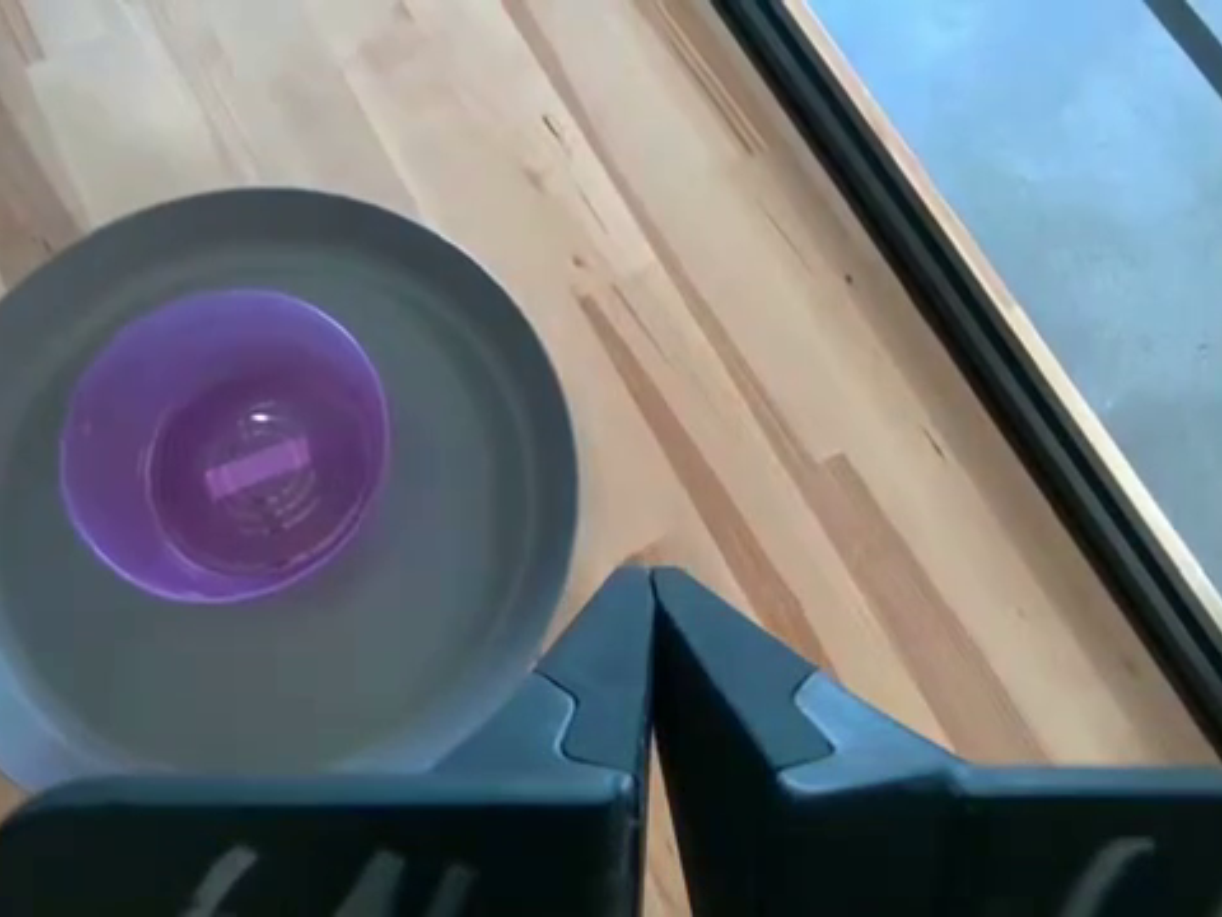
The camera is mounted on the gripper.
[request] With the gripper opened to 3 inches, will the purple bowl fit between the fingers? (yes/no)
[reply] No.
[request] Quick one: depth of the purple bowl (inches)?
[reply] About 13.9 inches.
